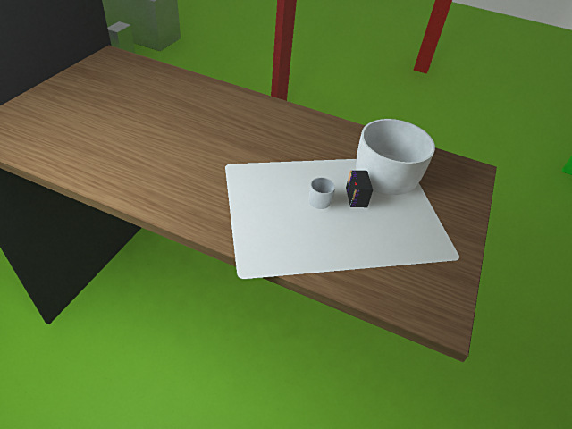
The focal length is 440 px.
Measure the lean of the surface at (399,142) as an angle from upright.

4 degrees.

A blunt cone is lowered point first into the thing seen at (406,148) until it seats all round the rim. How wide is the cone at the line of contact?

169 mm.

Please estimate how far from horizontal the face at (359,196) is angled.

90 degrees.

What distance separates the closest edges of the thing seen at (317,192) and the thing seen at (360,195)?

43 mm.

